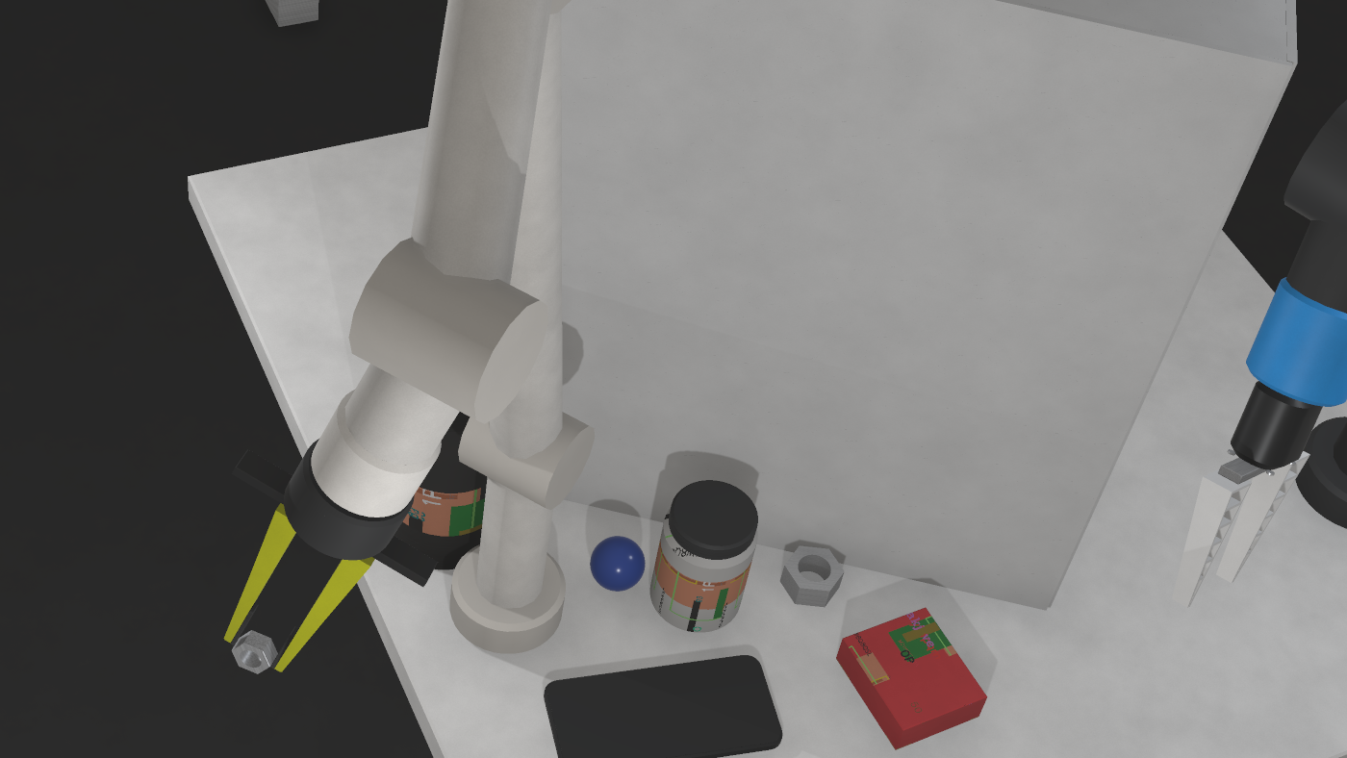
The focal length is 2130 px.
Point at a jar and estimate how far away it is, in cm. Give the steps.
Location: (704, 556)
Edge pixels: (685, 630), (722, 482)
Size in pixels = sqrt((722 - 685)^2 + (630 - 482)^2) = 153 px
True size ≈ 11.3 cm
Depth = focal length * true size / size in pixels = 2130 * 11.3 / 153 = 157.3 cm
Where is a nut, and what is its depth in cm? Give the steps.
Location: (818, 566)
Edge pixels: (792, 601), (830, 551)
Size in pixels = sqrt((830 - 792)^2 + (601 - 551)^2) = 63 px
True size ≈ 4.7 cm
Depth = focal length * true size / size in pixels = 2130 * 4.7 / 63 = 158.9 cm
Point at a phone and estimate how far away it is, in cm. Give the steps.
Location: (665, 712)
Edge pixels: (552, 730), (772, 700)
Size in pixels = sqrt((772 - 552)^2 + (730 - 700)^2) = 222 px
True size ≈ 15.7 cm
Depth = focal length * true size / size in pixels = 2130 * 15.7 / 222 = 150.6 cm
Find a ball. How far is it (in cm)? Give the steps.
Location: (617, 563)
Edge pixels: (598, 544), (636, 582)
Size in pixels = sqrt((636 - 598)^2 + (582 - 544)^2) = 54 px
True size ≈ 3.8 cm
Depth = focal length * true size / size in pixels = 2130 * 3.8 / 54 = 149.9 cm
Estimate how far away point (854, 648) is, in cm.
150.0
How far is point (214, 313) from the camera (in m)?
2.66
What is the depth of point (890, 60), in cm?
123.8
